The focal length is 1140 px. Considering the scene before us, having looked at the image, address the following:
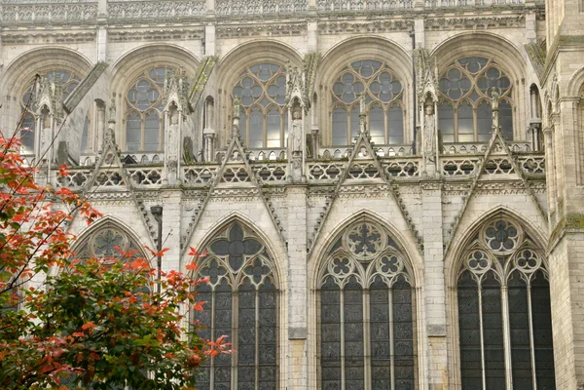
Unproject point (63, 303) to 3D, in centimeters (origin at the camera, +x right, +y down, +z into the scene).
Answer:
(-324, 154, 1619)

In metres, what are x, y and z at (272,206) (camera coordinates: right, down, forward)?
(-0.54, 0.31, 31.08)

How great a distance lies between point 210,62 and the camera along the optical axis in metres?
35.3

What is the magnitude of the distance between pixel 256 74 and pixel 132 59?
3982mm

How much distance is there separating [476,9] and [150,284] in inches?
811

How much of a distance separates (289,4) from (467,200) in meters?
9.70

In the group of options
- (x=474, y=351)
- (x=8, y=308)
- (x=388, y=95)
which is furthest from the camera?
(x=388, y=95)

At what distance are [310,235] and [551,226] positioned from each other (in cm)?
635

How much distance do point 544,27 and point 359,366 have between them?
39.9 ft

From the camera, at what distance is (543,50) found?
112 ft

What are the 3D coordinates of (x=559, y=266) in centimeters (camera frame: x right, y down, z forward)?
(652, 175, 2783)

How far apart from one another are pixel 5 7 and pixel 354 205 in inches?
546

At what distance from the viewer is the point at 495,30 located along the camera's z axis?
115ft

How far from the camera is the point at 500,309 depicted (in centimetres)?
2995

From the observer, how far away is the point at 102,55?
35.9 meters

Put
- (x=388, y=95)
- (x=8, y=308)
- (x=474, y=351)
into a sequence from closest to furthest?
(x=8, y=308) < (x=474, y=351) < (x=388, y=95)

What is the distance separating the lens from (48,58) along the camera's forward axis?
3669 cm

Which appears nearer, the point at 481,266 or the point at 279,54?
the point at 481,266

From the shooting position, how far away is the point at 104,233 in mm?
31625

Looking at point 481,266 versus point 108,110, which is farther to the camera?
point 108,110

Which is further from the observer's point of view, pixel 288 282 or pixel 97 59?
pixel 97 59

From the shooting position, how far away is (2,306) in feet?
54.8

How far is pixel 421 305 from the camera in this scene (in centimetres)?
2988
